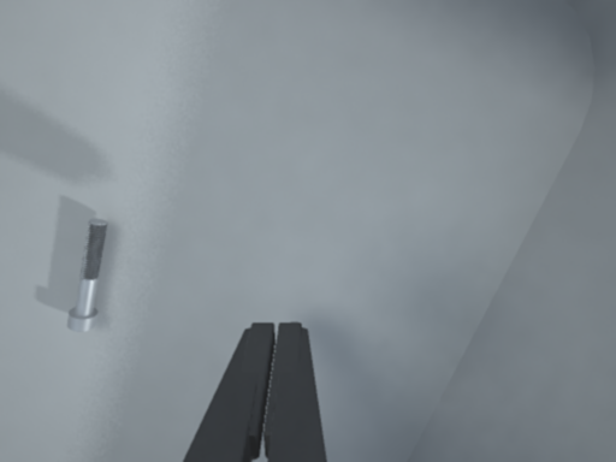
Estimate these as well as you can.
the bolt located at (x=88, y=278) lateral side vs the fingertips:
left
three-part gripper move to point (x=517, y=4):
right 3 inches, up 4 inches, forward 2 inches
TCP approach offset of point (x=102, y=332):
1 inch
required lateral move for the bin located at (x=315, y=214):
right
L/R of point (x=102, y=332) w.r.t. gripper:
left
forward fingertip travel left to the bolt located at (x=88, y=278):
1 inch
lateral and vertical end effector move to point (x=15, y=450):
left 5 inches, down 3 inches
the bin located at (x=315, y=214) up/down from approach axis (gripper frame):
up 1 inch
